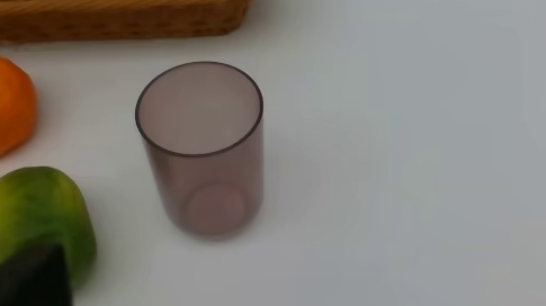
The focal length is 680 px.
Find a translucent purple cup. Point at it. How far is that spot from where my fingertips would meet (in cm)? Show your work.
Where the fingertips would meet: at (319, 270), depth ~ 12.0 cm
Translucent purple cup: at (198, 114), depth ~ 40.8 cm
Ahead = object depth - fingertip depth = 40.8 - 12.0 = 28.8 cm
Right of the fingertips ~ -6.1 cm
Down from the fingertips ~ -2.0 cm
Distance = sqrt(ahead**2 + right**2 + down**2) = sqrt(28.8**2 + (-6.1)**2 + (-2.0)**2) = 29.5 cm
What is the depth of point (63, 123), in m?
0.492
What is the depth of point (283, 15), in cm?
58.1
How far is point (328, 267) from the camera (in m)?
0.412
